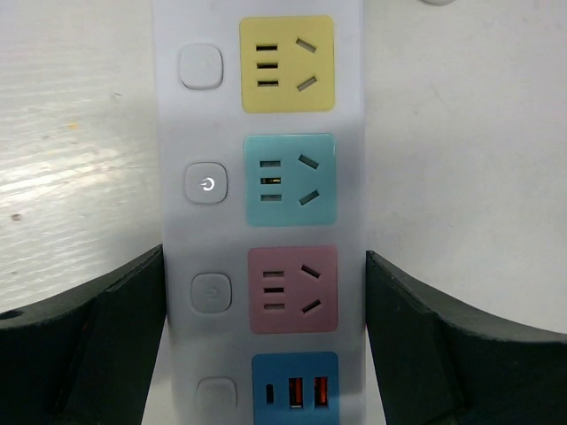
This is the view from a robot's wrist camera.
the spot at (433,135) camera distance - 19.3 cm
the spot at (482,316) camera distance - 8.0 cm
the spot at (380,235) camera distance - 18.8 cm
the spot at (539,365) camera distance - 4.7 cm
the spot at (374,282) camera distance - 12.6 cm
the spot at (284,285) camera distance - 12.6 cm
